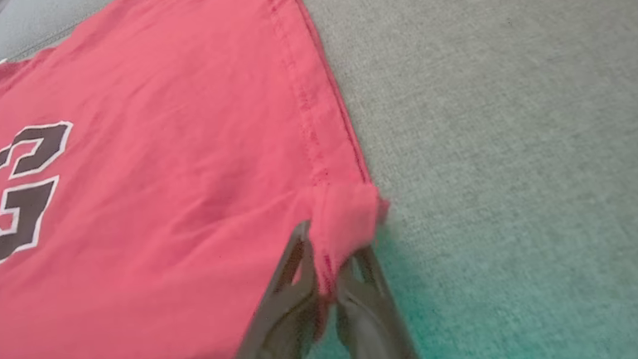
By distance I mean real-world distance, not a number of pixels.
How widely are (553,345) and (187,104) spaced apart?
17.6 centimetres

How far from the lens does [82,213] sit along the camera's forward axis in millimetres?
170

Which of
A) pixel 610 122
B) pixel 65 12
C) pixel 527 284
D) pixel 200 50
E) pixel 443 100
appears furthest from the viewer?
pixel 65 12

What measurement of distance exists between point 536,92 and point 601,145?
31 mm

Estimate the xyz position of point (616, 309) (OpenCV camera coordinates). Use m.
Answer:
(0.078, 0.034, 0.103)

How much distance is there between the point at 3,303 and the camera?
152 millimetres

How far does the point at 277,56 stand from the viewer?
201 millimetres

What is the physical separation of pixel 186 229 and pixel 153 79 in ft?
0.359

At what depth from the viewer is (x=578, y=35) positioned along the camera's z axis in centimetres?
16.0

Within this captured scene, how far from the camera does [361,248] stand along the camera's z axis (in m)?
0.090

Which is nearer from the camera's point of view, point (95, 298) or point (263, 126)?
point (95, 298)

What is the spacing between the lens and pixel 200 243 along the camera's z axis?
0.141 meters

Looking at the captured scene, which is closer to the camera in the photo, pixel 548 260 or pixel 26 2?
pixel 548 260

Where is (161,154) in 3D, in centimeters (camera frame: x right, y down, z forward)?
(-6.8, -1.1, 17.9)

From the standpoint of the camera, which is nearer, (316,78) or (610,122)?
(610,122)

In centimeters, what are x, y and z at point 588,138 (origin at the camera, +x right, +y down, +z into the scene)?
(8.8, -1.4, 13.2)

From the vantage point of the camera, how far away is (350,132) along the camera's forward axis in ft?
0.517

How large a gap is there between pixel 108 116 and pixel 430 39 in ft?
0.538

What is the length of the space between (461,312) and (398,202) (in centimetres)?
4.1

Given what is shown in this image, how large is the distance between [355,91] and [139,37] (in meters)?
0.167

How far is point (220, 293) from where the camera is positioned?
0.399 ft

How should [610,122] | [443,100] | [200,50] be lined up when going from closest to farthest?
[610,122]
[443,100]
[200,50]

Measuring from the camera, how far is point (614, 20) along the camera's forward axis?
16.0 cm
